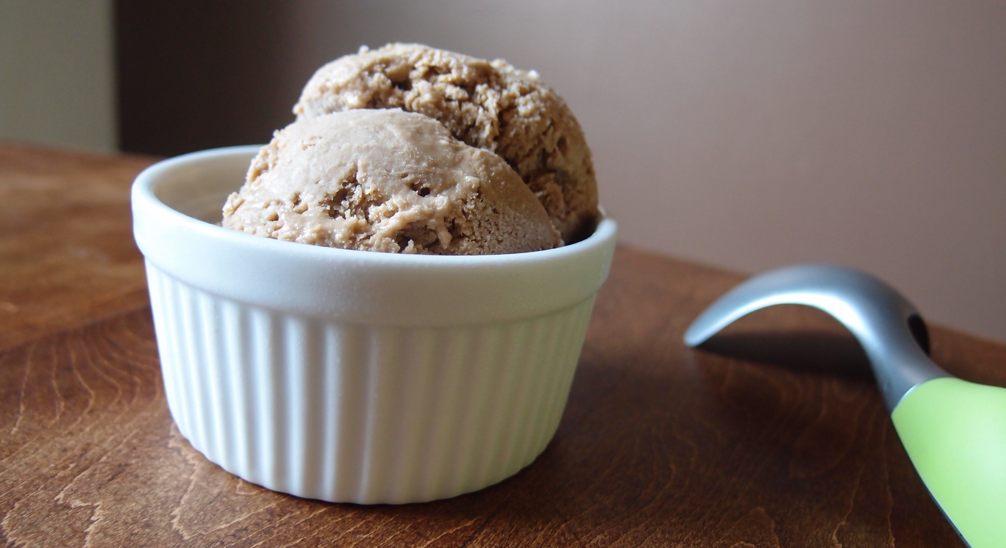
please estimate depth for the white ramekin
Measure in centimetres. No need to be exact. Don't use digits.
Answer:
Sixteen centimetres
